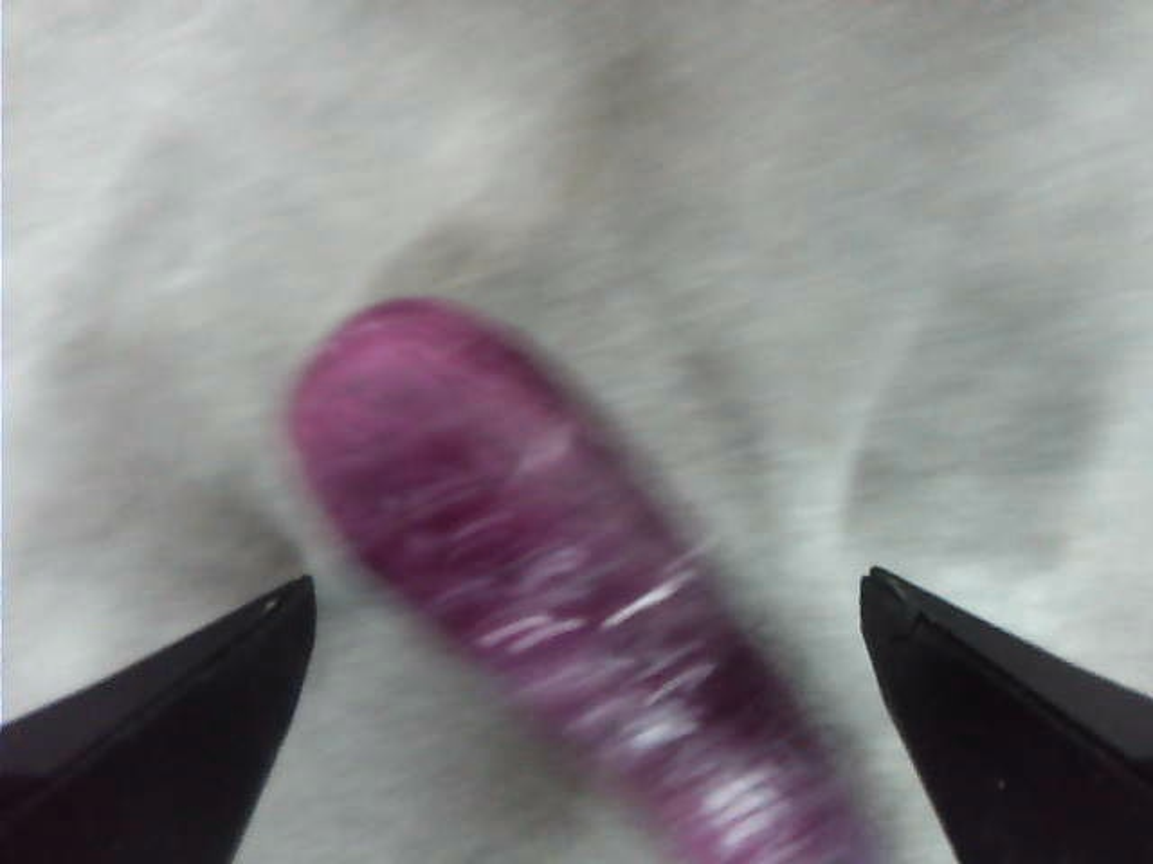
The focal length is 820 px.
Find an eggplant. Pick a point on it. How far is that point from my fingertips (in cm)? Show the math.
Where the fingertips would meet: at (589, 598), depth ≈ 13.3 cm
Eggplant: at (559, 594), depth ≈ 10.9 cm
Ahead = object depth − fingertip depth = 10.9 − 13.3 = -2.4 cm
Right of the fingertips ≈ -0.4 cm
Down from the fingertips ≈ -0.5 cm
Distance = √(ahead² + right² + down²) = √((-2.4)² + (-0.4)² + (-0.5)²) = 2.5 cm
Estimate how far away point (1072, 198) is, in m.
0.161
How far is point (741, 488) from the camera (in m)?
0.153
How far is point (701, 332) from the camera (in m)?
0.149
